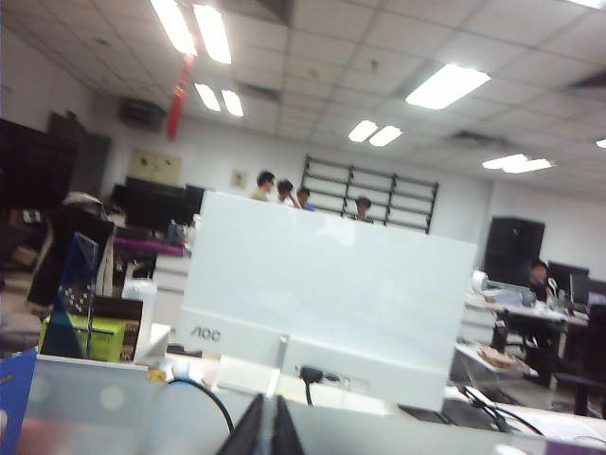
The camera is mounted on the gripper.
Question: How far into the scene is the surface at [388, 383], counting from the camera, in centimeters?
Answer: It's about 80.2 centimeters away.

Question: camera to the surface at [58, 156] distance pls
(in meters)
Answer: 4.172 meters.

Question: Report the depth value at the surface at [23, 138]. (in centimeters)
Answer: Roughly 393.0 centimeters from the viewpoint.

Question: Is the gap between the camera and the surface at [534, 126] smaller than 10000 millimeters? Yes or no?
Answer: Yes

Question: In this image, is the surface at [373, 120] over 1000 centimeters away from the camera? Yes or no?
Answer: No

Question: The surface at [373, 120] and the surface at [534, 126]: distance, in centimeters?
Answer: ~199.3 centimeters

